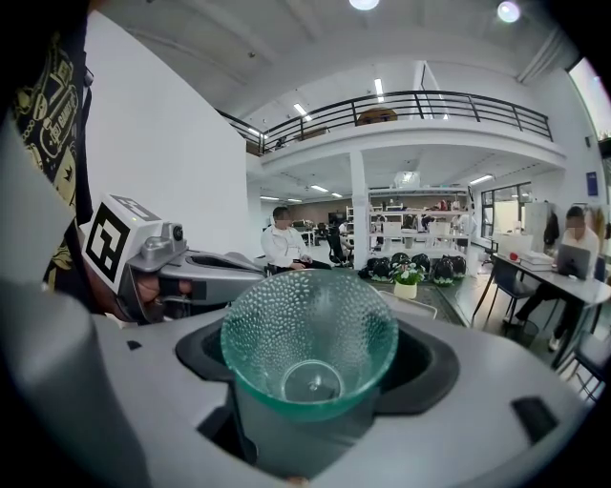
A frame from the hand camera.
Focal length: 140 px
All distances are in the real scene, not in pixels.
Quick check: how far is the point at x=328, y=214 from the point at x=366, y=261? Tell me briefly.
Answer:
That's roughly 4.62 metres.
Pick the farther one: the point at x=284, y=211 or the point at x=198, y=138. Tell me briefly.
Answer:
The point at x=284, y=211 lies farther out.
depth from camera for the point at x=405, y=175
Tell me briefly.
Answer:
Approximately 2.19 metres.
Measured from the camera, is the point at x=366, y=261 farther than the point at x=328, y=214? Reply YES or NO.
Answer:
NO
Between the point at x=192, y=133 and the point at x=284, y=211, how far is it? Tell me briefly.
Answer:
It's about 1.20 metres.
Tell which is farther away: the point at x=308, y=127 or the point at x=192, y=133. Tell me briefly.
Answer:
It's the point at x=308, y=127.
What is the distance between the point at x=198, y=138 and the point at x=405, y=175, measured point to point? Tell me briefly.
Answer:
About 2.97 metres.
